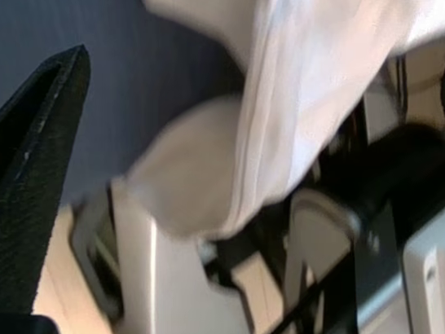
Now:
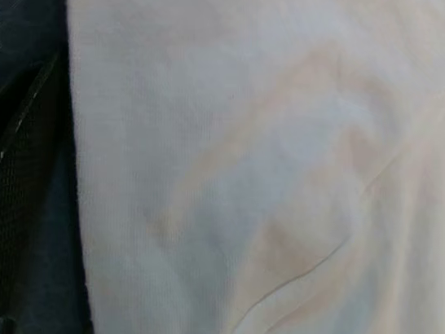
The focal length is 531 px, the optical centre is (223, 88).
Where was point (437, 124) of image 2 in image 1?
out of view
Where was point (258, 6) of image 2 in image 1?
out of view
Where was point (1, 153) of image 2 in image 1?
on the gripper
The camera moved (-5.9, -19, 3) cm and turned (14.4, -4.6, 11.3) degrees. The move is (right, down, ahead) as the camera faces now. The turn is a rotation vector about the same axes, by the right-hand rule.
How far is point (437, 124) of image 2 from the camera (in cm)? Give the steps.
In image 1: out of view, so can't triangulate
Depth ≈ 17.8 cm
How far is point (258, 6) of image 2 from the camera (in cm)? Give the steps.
In image 1: out of view, so can't triangulate
Depth ≈ 13.9 cm
